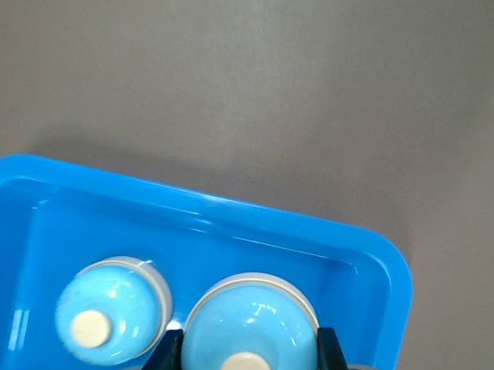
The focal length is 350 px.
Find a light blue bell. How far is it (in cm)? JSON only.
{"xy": [248, 350], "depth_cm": 12.6}
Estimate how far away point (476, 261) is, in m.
0.236
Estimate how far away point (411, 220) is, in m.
0.233
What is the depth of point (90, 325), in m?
0.185
